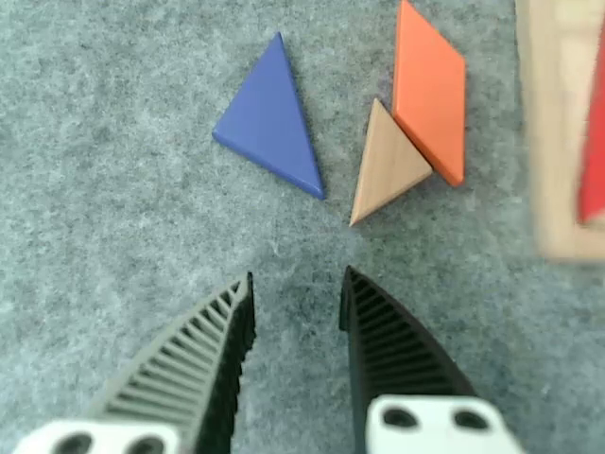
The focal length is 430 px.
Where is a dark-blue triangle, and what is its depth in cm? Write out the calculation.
Pixel: (269, 117)
Edges: (214, 139), (304, 114)
Span in the image = sqrt((304 - 214)**2 + (139 - 114)**2) = 93 px
Physical span ~ 3.3 cm
Distance = focal length * physical span / span in the image = 430 * 3.3 / 93 = 15.3 cm
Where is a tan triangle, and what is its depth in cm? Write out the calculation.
Pixel: (387, 165)
Edges: (361, 161), (430, 174)
Span in the image = sqrt((430 - 361)**2 + (174 - 161)**2) = 70 px
Physical span ~ 2.4 cm
Distance = focal length * physical span / span in the image = 430 * 2.4 / 70 = 14.7 cm
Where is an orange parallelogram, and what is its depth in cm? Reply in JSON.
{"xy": [430, 90], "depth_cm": 15.3}
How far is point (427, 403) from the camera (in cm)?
7.5
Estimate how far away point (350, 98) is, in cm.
16.2
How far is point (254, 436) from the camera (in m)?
0.145
